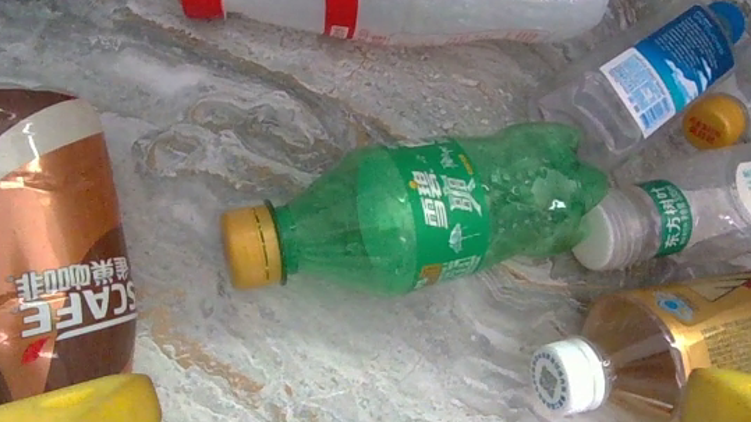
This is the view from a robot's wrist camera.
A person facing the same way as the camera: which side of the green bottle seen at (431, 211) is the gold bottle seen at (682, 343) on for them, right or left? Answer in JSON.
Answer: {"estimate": "right"}
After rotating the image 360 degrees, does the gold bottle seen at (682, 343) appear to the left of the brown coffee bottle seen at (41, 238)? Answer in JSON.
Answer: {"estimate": "no"}
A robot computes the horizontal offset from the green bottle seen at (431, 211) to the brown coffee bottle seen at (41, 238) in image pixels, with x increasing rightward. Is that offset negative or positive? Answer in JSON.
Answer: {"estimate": "negative"}
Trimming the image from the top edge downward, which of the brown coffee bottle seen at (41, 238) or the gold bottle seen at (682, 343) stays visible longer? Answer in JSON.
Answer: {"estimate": "the gold bottle"}
